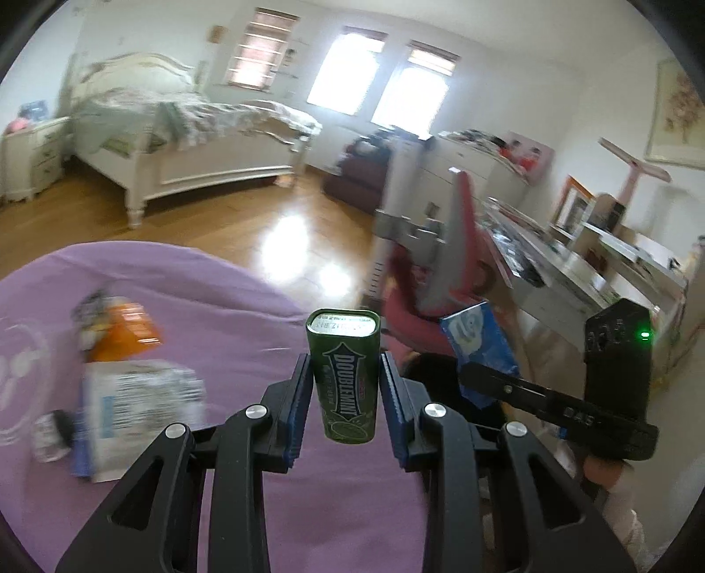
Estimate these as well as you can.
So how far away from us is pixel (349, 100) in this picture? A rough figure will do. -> The camera is 118 in from pixel (349, 100).
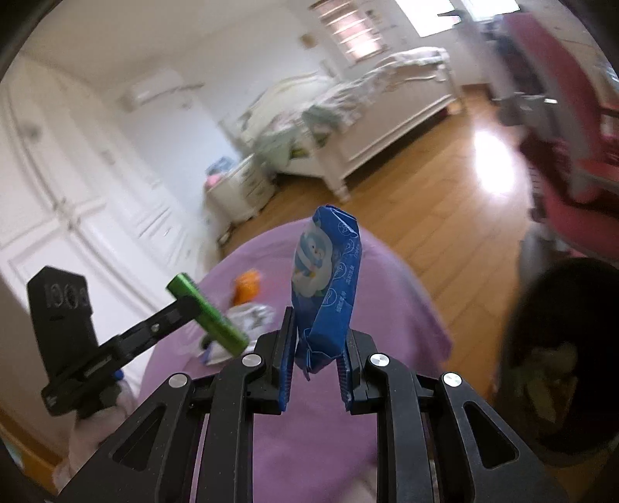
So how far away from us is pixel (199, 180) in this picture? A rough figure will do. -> The camera is 103 in from pixel (199, 180).
